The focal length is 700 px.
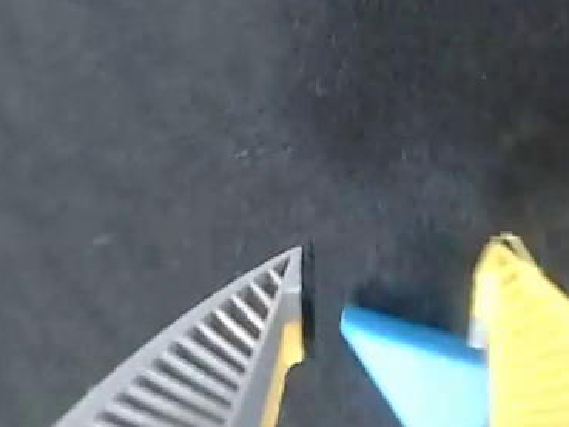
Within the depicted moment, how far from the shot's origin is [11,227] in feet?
0.493

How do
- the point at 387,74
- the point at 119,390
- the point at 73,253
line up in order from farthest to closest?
the point at 73,253 → the point at 387,74 → the point at 119,390

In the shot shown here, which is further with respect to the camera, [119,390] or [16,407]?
[16,407]

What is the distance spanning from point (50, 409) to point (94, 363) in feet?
0.055

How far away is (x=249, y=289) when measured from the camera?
0.378ft

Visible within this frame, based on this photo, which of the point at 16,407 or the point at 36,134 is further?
the point at 16,407

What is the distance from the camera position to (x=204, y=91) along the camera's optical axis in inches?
5.19

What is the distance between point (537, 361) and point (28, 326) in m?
0.107

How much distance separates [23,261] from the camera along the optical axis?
152 millimetres

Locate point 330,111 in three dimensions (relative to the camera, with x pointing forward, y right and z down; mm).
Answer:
(127, 8, -19)

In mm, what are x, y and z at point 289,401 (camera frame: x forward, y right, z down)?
(149, 1, 39)

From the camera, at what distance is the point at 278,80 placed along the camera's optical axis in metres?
0.128

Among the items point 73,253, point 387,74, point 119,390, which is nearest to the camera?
point 119,390

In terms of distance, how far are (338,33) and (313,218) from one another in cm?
3.5

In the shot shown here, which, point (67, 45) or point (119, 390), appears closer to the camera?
point (119, 390)

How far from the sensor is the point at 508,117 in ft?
0.395

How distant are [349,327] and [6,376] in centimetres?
7.8

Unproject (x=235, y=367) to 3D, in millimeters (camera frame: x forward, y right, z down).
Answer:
(99, -7, 21)

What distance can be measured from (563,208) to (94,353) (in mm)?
100

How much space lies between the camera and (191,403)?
9.3 centimetres

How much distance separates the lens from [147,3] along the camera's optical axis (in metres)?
0.129

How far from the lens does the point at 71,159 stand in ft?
0.467
